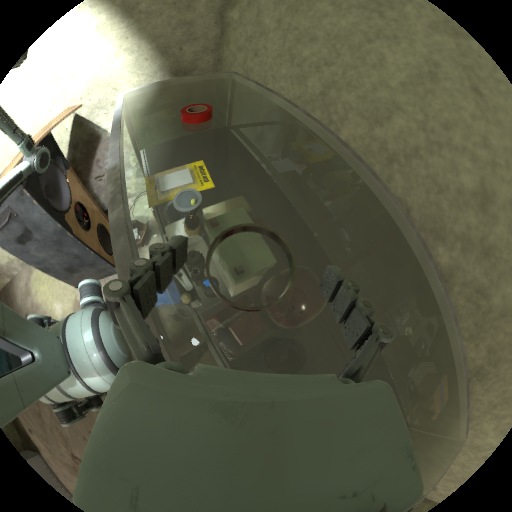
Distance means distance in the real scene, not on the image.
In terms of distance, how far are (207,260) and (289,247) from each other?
8.0 centimetres

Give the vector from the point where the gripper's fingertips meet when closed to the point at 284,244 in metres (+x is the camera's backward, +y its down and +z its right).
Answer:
(-0.036, -0.017, 0.027)

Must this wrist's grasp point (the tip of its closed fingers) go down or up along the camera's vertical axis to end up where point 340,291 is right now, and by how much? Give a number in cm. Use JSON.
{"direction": "down", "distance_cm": 2.0}

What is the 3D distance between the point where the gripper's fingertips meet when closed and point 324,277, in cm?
5.8

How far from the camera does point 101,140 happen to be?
657 millimetres

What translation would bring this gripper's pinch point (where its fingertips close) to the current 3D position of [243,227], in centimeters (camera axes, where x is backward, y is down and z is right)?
(-3.6, -3.4, -1.4)

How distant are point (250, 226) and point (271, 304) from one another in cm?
8.0

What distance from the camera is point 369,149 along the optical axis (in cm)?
33.2

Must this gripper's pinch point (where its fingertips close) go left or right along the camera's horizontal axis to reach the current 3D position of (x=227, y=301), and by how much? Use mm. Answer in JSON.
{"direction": "left", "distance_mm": 26}

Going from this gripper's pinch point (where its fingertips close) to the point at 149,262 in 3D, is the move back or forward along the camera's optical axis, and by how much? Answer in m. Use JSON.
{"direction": "back", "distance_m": 0.055}

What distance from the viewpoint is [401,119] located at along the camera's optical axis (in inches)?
8.71

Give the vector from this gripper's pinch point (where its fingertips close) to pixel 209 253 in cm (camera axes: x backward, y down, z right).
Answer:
(-1.7, -0.8, -4.4)

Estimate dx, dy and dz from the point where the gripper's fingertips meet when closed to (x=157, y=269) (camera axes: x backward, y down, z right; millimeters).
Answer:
(52, 2, -59)

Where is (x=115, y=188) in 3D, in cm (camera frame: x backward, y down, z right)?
(-19.2, -9.2, -19.2)

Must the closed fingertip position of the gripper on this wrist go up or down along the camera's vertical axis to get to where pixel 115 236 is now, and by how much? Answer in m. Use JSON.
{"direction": "up", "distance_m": 0.028}

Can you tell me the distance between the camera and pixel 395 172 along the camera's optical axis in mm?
303

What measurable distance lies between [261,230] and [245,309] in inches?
3.26

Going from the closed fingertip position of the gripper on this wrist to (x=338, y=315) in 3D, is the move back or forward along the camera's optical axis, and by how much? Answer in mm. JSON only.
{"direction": "back", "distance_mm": 32}

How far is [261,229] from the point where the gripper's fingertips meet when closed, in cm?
5.2

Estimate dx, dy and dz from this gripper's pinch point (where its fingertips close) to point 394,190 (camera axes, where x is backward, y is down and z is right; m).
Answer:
(-0.176, -0.156, 0.317)
